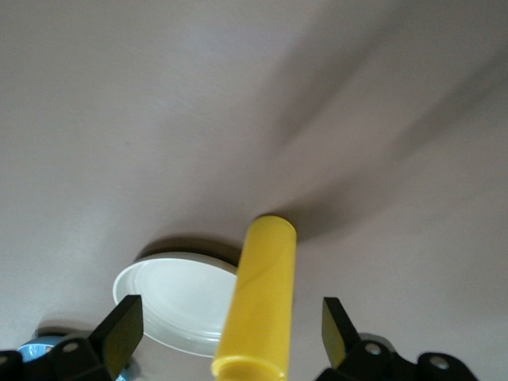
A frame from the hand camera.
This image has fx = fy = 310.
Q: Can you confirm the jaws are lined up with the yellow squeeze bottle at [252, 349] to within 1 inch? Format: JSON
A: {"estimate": false}
